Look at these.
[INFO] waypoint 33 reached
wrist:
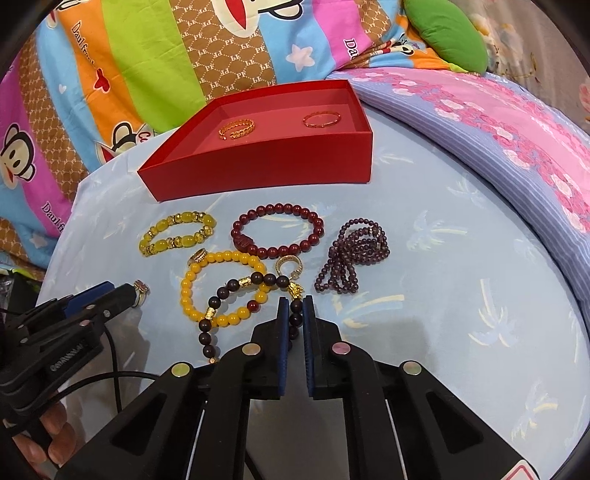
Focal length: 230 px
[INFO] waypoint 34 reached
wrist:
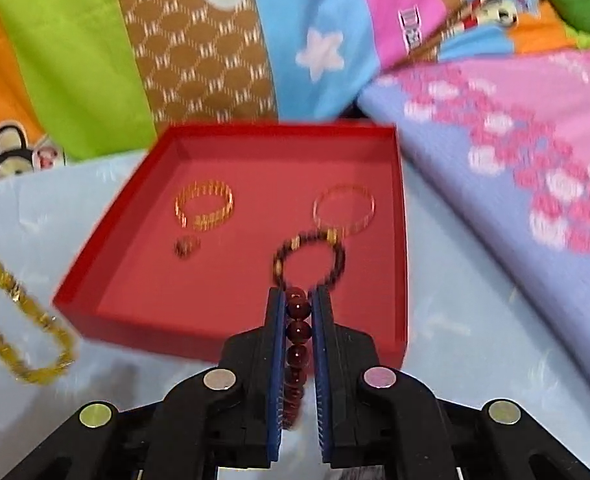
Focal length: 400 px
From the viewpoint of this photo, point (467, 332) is 0.26 metres away.
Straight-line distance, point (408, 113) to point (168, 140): 0.26 metres.
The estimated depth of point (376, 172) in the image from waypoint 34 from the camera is 0.39 metres.
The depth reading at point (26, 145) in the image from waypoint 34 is 0.42 metres.
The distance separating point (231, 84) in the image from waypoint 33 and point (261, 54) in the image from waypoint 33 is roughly 0.08 metres.
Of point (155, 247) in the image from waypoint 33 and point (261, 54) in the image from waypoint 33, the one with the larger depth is point (261, 54) in the image from waypoint 33.
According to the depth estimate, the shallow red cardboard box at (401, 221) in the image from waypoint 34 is 0.28 metres from the camera.
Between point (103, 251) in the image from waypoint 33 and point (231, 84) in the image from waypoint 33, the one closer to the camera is point (103, 251) in the image from waypoint 33.
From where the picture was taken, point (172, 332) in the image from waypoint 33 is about 0.14 metres away.
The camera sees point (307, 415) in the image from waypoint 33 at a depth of 0.09 metres.
